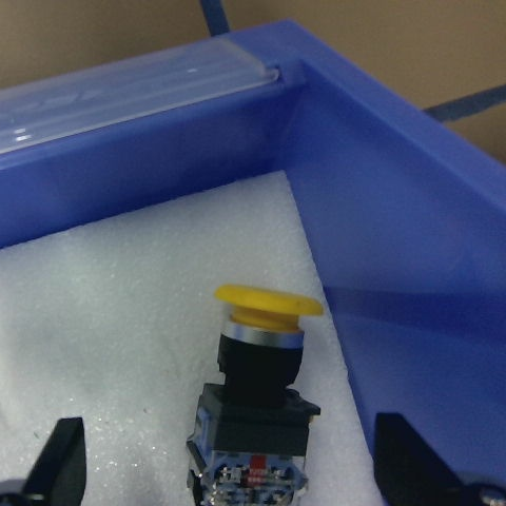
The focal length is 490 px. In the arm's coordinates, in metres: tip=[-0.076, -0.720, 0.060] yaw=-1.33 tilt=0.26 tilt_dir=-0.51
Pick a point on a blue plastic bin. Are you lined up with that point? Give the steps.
Blue plastic bin: at (413, 216)
Where the gripper would land: (226, 430)
Offset right in the picture ≈ 0.043 m
Offset up in the picture ≈ 0.065 m
Picture right, in the arm's axes = (cos(yaw), sin(yaw)) = (cos(-1.33), sin(-1.33)) = (0.238, -0.971)
Picture up, in the arm's axes = (-sin(yaw), cos(yaw)) = (0.971, 0.238)
Move = offset right × picture right + offset up × picture up = 0.043 × (0.238, -0.971) + 0.065 × (0.971, 0.238) = (0.073, -0.026) m
Target = tip + move = (-0.076, -0.720) + (0.073, -0.026) = (-0.003, -0.746) m
Distance to move = √(0.073² + (-0.026)²) = 0.077 m
Lined up (within 0.02 m)? 0.077 ≥ 0.02, so no
